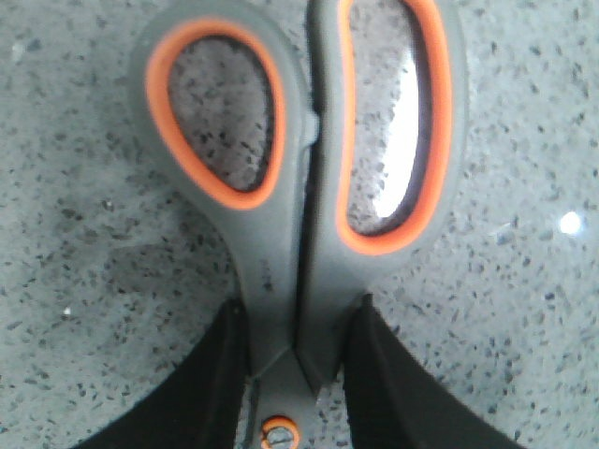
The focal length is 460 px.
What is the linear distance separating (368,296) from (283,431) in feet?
0.133

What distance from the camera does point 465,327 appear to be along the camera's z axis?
130 millimetres

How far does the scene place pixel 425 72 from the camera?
0.383ft

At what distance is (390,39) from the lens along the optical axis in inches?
4.54

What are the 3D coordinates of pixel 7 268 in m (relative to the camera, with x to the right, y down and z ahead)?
(-0.079, 0.017, 0.126)

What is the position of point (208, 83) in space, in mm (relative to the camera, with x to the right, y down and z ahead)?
(-23, -31, 117)

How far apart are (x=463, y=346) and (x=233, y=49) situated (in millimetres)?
102

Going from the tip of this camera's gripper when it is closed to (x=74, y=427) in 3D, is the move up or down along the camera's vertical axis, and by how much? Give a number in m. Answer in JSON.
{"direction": "down", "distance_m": 0.031}

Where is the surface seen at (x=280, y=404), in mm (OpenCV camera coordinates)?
(-5, 50, 117)

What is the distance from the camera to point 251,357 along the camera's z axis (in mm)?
108

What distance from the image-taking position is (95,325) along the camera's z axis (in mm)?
129

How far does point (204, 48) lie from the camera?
0.115m

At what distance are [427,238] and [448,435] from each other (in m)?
0.059

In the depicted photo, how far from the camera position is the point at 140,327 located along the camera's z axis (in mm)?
129

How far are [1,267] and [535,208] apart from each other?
0.144m

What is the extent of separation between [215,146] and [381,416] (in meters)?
0.075

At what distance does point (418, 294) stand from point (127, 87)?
0.305ft

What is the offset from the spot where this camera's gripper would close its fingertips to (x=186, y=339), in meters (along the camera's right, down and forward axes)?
(-0.031, 0.004, 0.013)

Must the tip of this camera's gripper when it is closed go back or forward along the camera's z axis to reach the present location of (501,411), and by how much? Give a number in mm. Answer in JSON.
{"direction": "forward", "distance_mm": 18}

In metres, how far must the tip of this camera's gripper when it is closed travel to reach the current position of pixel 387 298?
0.028

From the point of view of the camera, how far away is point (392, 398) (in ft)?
0.241

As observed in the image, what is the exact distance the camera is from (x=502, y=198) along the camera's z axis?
12.3 centimetres
